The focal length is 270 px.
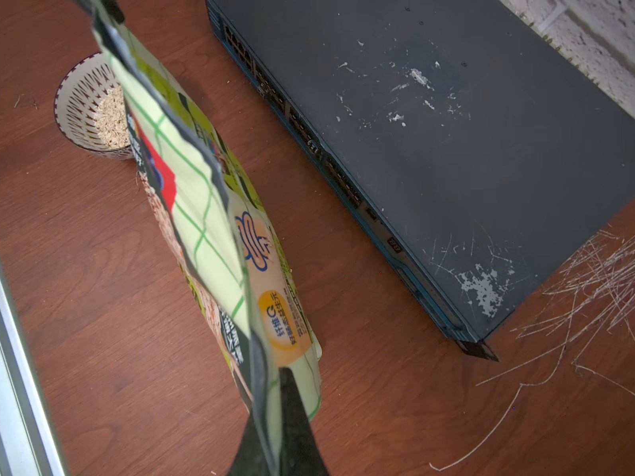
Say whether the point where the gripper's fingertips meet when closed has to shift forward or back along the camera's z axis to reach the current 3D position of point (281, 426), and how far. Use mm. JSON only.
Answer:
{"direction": "back", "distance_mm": 39}

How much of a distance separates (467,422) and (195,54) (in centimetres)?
49.0

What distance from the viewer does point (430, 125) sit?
30.2 cm

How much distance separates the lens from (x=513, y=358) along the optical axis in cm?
30.1

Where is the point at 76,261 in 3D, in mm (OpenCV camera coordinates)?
(-252, 23, 246)

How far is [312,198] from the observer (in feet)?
1.003

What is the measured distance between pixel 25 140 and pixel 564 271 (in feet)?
2.052

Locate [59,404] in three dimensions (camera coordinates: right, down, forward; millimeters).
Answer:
(-239, 145, 217)

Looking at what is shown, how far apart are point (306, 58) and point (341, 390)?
1.077 ft

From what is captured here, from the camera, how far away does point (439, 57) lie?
326mm

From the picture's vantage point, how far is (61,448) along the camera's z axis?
0.210 metres

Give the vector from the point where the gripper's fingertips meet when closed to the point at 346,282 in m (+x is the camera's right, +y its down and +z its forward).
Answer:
(0.037, -0.006, 0.195)

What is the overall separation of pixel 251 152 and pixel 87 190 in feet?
0.616

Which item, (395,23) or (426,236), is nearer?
(426,236)

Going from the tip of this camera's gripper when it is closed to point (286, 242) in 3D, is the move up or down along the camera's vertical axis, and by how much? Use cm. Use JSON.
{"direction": "up", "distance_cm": 4.5}

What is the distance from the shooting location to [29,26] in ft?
0.978

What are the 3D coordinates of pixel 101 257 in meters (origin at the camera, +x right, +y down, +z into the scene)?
(-0.228, 0.019, 0.251)

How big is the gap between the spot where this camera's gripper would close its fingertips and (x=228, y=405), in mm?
192

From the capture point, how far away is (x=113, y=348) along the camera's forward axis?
23.5cm

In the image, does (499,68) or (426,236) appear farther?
(499,68)

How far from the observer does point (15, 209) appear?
246 millimetres

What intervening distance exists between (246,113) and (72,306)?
0.896 ft

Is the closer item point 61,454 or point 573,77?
point 61,454

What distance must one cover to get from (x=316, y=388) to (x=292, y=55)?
0.317m

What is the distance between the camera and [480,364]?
0.963 ft
